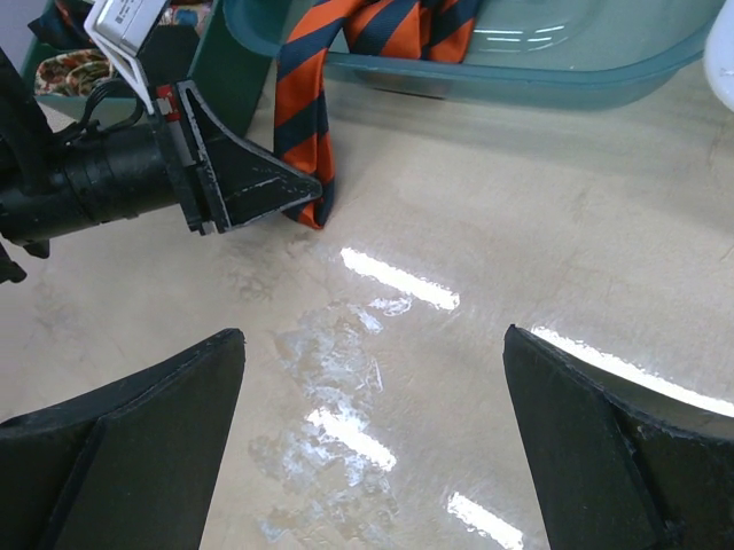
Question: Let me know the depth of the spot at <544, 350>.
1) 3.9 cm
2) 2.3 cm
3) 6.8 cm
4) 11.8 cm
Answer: 4

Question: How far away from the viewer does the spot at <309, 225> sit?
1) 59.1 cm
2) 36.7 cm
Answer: 2

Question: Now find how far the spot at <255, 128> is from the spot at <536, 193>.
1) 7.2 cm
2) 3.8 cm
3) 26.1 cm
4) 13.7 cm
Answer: 3

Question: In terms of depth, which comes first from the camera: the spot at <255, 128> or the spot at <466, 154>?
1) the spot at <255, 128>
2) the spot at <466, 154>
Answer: 2

